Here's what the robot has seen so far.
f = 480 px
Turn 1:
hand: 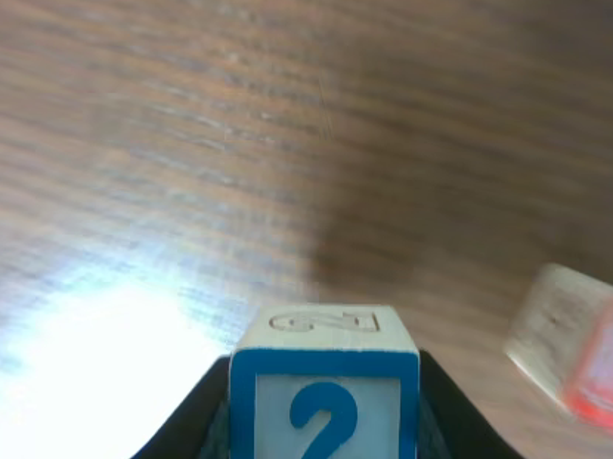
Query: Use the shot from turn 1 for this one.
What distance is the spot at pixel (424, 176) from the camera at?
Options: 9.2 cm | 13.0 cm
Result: 13.0 cm
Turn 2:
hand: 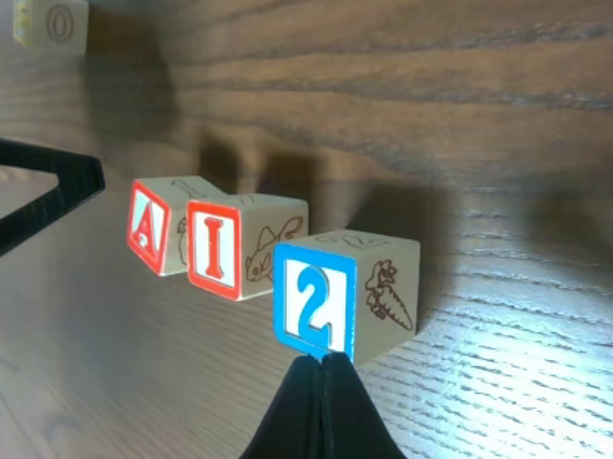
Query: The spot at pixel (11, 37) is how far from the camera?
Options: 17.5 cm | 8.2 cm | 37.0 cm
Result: 37.0 cm
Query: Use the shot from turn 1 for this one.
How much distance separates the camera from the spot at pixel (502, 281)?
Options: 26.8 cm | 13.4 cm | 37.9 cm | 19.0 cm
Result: 13.4 cm
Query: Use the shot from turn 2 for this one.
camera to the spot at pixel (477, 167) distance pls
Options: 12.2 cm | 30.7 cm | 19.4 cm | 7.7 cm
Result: 12.2 cm
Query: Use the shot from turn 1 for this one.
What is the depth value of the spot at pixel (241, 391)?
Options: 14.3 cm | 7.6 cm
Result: 7.6 cm
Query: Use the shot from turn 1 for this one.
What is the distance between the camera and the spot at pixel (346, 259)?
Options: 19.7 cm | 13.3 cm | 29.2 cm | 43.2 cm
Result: 13.3 cm
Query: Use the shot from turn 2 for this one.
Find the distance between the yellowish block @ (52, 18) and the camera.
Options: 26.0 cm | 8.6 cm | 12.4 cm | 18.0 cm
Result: 26.0 cm
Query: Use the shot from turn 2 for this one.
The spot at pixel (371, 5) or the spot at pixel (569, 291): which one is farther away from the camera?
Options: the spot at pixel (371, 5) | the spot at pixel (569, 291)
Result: the spot at pixel (371, 5)
